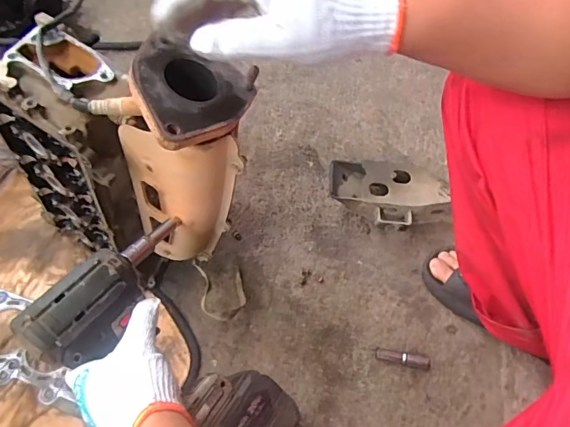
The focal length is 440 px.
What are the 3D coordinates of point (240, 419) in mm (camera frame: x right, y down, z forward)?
(-44, 201, 418)

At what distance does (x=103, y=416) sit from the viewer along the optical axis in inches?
15.07

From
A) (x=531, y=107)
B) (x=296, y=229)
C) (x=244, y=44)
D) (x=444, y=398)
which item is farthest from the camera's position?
(x=296, y=229)

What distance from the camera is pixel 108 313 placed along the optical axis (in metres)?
0.423

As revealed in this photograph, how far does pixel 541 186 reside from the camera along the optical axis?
0.409 meters

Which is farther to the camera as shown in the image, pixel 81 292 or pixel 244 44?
pixel 81 292

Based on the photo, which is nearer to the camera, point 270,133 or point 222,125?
point 222,125

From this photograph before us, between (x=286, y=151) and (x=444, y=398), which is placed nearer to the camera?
(x=444, y=398)

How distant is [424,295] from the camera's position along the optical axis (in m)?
0.737

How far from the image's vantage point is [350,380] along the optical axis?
665mm

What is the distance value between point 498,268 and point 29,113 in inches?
22.49

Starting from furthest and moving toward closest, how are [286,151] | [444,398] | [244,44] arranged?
[286,151]
[444,398]
[244,44]

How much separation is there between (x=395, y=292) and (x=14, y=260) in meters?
0.631

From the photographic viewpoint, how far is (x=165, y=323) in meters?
0.673

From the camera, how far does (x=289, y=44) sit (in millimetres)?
303

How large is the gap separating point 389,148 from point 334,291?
0.334 metres

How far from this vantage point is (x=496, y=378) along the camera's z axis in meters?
0.682

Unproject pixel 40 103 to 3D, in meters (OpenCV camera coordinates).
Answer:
(-0.255, -0.115, 0.454)

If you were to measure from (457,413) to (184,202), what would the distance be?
51.1cm

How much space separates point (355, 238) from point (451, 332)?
8.76 inches

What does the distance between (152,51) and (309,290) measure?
46.1 cm

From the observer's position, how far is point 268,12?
0.301 metres

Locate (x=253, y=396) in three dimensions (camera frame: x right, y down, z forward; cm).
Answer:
(-3.1, 18.5, 43.4)
